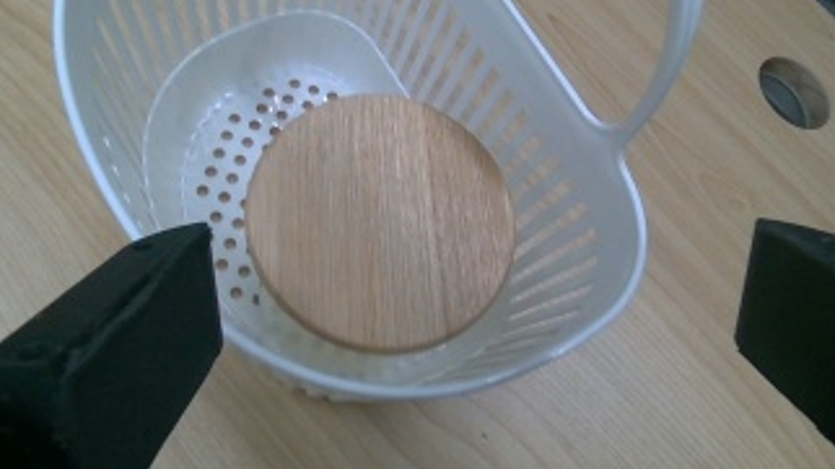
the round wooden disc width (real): 6.5 cm.
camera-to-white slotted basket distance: 21.1 cm.
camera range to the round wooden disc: 13.7 cm.
